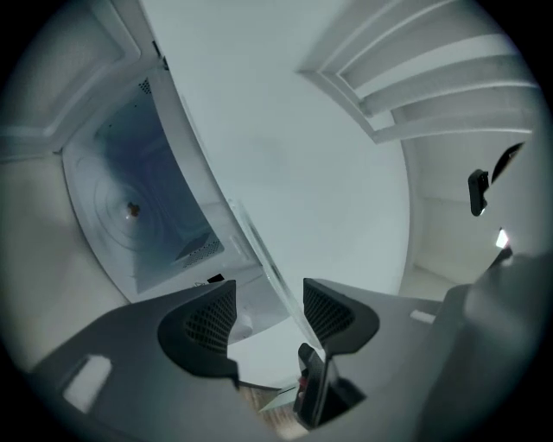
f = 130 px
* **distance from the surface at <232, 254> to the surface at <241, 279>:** 3.8cm
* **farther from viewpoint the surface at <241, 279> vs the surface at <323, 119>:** the surface at <323, 119>
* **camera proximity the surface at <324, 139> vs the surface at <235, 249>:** the surface at <235, 249>
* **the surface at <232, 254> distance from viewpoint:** 16.0cm
